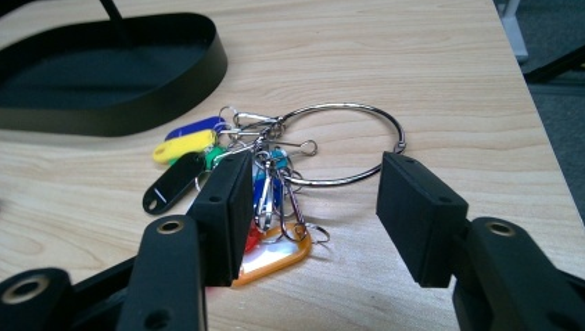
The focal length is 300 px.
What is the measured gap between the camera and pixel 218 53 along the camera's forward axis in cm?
26.0

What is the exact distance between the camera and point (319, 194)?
169 mm

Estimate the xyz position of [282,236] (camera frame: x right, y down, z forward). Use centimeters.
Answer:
(-0.5, 3.5, 15.0)

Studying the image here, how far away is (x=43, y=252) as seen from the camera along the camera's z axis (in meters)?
0.18

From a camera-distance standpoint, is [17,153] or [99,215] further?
[17,153]

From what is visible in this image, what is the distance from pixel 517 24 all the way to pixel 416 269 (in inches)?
64.47

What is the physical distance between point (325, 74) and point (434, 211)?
0.19 meters

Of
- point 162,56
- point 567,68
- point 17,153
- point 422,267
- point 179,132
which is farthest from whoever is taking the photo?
point 567,68

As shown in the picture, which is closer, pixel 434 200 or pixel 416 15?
pixel 434 200

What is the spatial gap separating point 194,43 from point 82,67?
0.13 meters

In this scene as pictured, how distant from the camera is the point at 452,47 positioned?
0.24m

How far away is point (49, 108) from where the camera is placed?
0.23 meters

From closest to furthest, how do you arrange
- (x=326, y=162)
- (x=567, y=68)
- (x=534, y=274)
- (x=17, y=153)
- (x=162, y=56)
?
(x=534, y=274)
(x=326, y=162)
(x=17, y=153)
(x=162, y=56)
(x=567, y=68)

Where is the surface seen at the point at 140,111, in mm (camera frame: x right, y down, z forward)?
(-114, -41, 225)

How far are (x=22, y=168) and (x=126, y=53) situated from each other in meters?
0.16

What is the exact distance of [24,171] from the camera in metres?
0.23

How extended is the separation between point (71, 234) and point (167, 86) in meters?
0.12

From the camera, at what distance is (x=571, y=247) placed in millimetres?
129

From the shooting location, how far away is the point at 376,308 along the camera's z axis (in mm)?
126

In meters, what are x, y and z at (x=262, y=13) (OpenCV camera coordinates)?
(-0.034, -0.177, 0.347)

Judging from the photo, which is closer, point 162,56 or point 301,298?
point 301,298

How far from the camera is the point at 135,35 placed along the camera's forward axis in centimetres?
33.4

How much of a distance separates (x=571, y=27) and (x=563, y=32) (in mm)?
57
